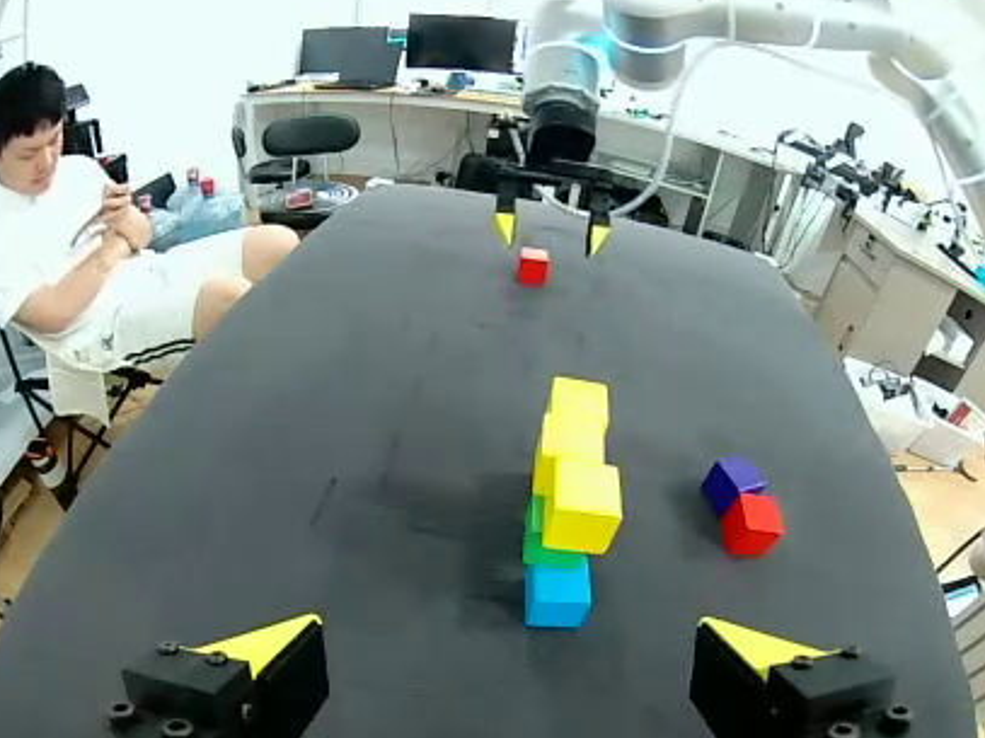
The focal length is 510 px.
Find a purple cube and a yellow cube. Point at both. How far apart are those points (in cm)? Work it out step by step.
Purple cube: pixel (734, 475), depth ≈ 32.9 cm
Yellow cube: pixel (584, 511), depth ≈ 21.6 cm
Offset across the image ≈ 12.4 cm
Depth offset = 32.9 − 21.6 = 11.3 cm
Distance = √(offset across the image² + depth offset²) = √(12.4² + 11.3²) = 16.8 cm
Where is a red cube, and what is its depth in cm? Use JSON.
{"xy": [756, 523], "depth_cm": 30.1}
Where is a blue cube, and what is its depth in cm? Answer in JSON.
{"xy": [557, 591], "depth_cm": 25.1}
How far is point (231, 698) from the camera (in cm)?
6.2
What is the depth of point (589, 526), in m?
0.22
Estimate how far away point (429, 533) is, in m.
0.30
